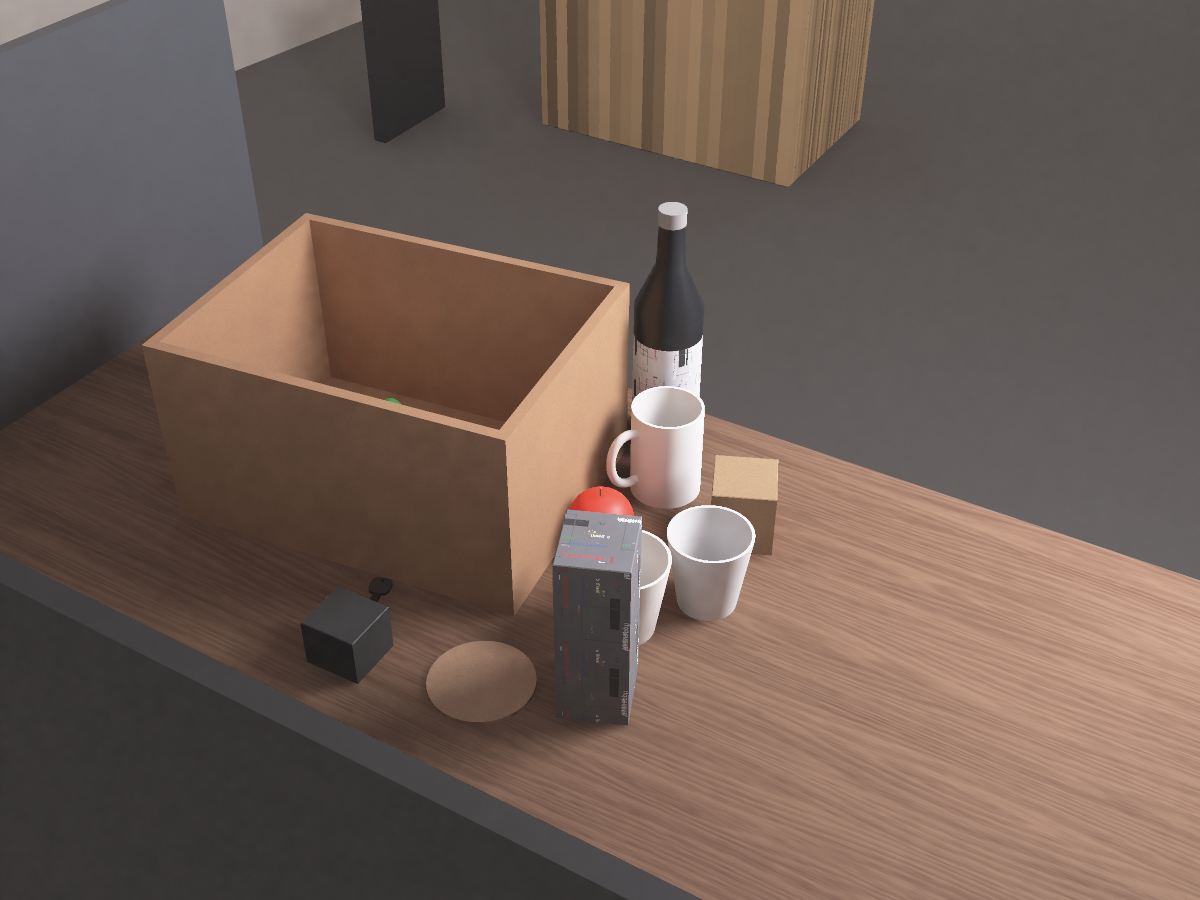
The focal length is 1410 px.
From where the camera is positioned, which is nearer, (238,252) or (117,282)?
(117,282)

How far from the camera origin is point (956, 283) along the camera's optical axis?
11.293 feet

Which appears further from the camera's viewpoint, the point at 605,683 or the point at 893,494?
the point at 893,494

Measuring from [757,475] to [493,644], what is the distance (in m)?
0.327

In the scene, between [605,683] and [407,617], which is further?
[407,617]

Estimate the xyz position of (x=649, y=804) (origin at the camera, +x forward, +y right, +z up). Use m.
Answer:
(1.219, 0.043, -0.307)

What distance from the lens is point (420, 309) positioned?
63.38 inches

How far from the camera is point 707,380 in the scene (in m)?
3.109

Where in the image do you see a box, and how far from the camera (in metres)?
(749, 494), 1.437 metres

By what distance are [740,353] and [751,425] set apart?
275mm

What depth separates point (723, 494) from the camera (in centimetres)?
143.7

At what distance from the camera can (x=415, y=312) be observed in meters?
1.616

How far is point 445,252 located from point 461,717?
1.741 feet

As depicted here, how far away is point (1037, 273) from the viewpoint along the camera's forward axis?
3.481m

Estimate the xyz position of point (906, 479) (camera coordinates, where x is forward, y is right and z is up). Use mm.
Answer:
(2832, 617, -59)

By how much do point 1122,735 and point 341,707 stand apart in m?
0.718

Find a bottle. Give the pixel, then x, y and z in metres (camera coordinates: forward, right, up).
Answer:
(668, 313), at (1.488, 0.072, 0.144)

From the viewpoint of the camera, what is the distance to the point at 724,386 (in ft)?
10.139

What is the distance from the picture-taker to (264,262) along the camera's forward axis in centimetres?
153.6
